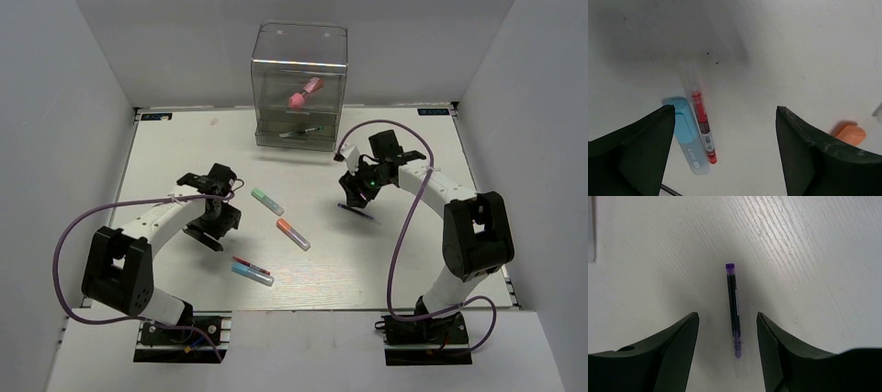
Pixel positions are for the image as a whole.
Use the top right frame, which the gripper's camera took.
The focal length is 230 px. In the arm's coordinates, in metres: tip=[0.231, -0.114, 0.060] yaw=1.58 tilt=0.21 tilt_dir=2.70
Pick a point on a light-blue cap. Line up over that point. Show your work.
Light-blue cap: pixel (686, 135)
Where the gripper would land: (720, 66)
Offset right in the picture: about -0.036 m
Offset up in the picture: about -0.071 m
Picture right, in the arm's axes = (cos(yaw), sin(yaw)) = (cos(1.58), sin(1.58)) = (-0.009, 1.000)
Picture up, in the arm's axes = (-sin(yaw), cos(yaw)) = (-1.000, -0.009)
Move = offset right * picture right + offset up * picture up = -0.036 * (-0.009, 1.000) + (-0.071) * (-1.000, -0.009) = (0.071, -0.035) m
Target = tip + move = (0.231, -0.114) + (0.071, -0.035) = (0.302, -0.149) m
Distance to move = sqrt(0.071^2 + (-0.035)^2) = 0.079 m
Lined up already (within 0.02 m)? 0.079 >= 0.02, so no
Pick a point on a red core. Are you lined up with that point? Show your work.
Red core: pixel (702, 126)
Where the gripper would land: (720, 66)
Offset right in the picture: about -0.021 m
Offset up in the picture: about -0.068 m
Picture right, in the arm's axes = (cos(yaw), sin(yaw)) = (cos(1.58), sin(1.58)) = (-0.009, 1.000)
Picture up, in the arm's axes = (-sin(yaw), cos(yaw)) = (-1.000, -0.009)
Move = offset right * picture right + offset up * picture up = -0.021 * (-0.009, 1.000) + (-0.068) * (-1.000, -0.009) = (0.068, -0.020) m
Target = tip + move = (0.231, -0.114) + (0.068, -0.020) = (0.299, -0.134) m
Distance to move = sqrt(0.068^2 + (-0.020)^2) = 0.071 m
Lined up (within 0.02 m)? 0.071 >= 0.02, so no
